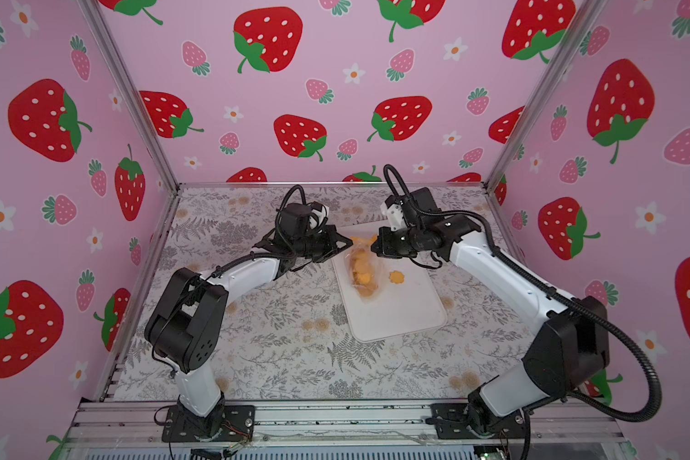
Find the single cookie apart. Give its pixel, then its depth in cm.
(396, 277), 99.0 cm
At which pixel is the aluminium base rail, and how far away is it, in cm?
(543, 435), 73.9 cm
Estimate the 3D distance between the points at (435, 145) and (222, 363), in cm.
95.1
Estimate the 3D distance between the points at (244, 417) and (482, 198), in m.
1.035
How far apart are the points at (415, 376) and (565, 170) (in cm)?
68.1
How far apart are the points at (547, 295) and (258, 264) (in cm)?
46.0
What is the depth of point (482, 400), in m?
0.655
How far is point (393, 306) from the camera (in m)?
0.927
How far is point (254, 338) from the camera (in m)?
0.885
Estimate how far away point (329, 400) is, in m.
0.793
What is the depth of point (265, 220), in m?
1.138
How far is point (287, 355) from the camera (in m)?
0.857
